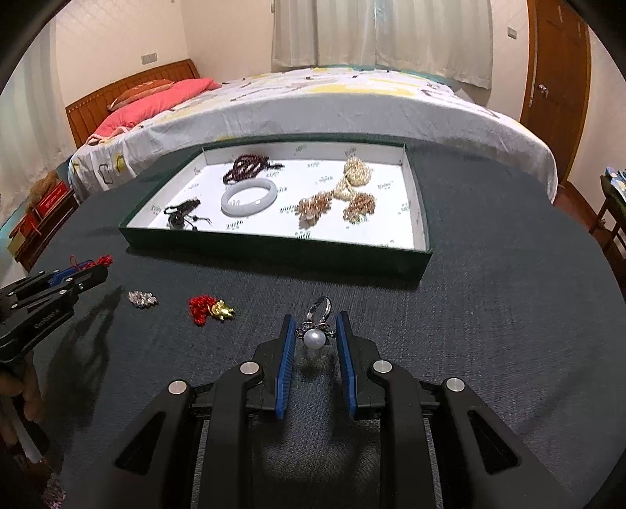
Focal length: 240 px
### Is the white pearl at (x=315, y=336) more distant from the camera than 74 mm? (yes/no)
yes

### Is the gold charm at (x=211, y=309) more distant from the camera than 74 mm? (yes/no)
yes

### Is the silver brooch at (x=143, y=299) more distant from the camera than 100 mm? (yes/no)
yes

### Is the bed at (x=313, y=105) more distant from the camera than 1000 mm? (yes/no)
no

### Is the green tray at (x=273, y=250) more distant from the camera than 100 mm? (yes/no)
yes

